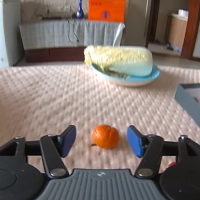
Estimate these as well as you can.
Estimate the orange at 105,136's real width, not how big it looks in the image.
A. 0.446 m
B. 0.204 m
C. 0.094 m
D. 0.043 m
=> D
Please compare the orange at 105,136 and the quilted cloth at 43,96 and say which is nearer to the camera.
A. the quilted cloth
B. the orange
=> B
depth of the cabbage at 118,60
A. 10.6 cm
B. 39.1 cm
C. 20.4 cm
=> B
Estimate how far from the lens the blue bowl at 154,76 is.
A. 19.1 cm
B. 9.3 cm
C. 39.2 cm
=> C
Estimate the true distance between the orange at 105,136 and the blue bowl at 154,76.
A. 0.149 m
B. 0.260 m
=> B
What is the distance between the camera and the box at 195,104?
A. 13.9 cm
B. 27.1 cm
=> B
